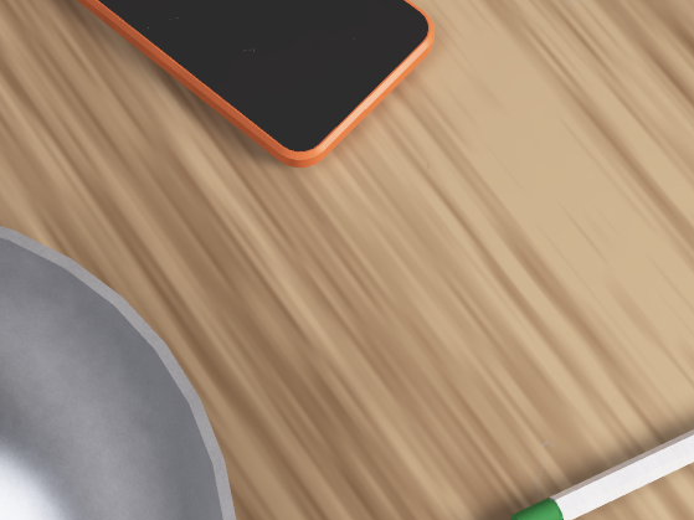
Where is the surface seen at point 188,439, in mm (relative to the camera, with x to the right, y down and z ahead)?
(-39, 45, 384)

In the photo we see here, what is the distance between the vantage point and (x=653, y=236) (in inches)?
18.53

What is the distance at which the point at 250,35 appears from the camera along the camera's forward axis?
0.487m

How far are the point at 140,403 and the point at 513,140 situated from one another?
6.04 inches

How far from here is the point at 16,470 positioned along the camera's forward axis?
427 millimetres

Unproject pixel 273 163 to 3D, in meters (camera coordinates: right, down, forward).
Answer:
(-0.023, -0.030, 0.478)

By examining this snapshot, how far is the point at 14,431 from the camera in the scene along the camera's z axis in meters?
0.426

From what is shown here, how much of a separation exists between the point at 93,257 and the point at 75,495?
0.078 m

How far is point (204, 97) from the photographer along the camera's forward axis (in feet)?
1.580

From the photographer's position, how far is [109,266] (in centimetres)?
46.2

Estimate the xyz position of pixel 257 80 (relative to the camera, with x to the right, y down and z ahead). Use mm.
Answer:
(-28, -56, 480)

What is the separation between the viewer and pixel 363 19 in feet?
1.609

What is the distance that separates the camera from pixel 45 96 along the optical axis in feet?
1.592

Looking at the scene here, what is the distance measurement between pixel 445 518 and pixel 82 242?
0.446ft

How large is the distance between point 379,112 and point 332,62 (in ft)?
0.070

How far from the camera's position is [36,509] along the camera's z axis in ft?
1.392
